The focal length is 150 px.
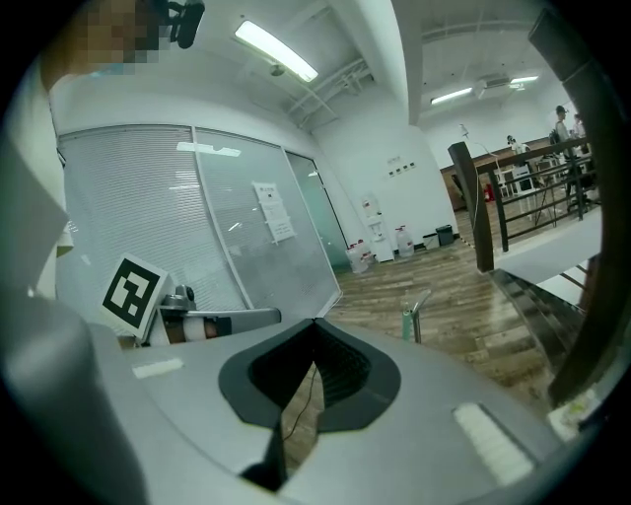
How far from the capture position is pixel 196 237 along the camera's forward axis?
930mm

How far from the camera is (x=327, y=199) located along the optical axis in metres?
2.88

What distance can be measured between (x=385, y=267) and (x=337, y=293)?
3.139 feet

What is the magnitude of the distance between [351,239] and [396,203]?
1102 millimetres

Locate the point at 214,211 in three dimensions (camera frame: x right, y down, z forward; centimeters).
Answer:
(-83.0, -27.4, 107.3)

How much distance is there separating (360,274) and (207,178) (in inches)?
100.24

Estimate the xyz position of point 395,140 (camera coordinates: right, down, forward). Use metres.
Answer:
(1.419, -1.842, 2.120)

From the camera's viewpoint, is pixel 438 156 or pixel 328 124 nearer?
pixel 328 124

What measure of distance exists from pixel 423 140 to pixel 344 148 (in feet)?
4.82

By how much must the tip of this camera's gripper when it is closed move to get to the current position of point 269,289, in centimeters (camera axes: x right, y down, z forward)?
(-41.7, 36.1, 120.9)

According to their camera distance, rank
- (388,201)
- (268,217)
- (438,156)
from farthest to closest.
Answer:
(438,156), (388,201), (268,217)

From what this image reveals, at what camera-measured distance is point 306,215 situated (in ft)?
6.64

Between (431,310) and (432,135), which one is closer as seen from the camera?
(431,310)

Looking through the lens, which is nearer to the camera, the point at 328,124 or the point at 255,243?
the point at 255,243

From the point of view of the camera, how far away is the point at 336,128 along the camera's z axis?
257.2 centimetres

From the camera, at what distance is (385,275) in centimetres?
210.3

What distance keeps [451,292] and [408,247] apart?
137.7cm

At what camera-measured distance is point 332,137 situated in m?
2.67

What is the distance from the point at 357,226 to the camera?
9.507 feet

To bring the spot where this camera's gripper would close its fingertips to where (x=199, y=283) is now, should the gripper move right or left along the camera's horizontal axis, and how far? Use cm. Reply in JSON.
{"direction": "left", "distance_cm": 80.3}

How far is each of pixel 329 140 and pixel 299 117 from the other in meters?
0.79

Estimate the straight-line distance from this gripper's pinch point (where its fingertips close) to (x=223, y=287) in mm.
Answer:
1164

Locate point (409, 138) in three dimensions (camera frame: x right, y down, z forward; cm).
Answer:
(162.7, -183.6, 198.8)

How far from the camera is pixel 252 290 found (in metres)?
1.18

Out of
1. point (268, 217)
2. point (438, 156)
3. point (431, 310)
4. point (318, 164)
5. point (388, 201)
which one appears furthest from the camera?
point (438, 156)

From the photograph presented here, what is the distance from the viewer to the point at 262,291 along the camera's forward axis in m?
1.25

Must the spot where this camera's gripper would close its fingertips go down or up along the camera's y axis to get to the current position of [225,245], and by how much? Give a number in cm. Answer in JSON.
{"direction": "up", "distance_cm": 5.1}
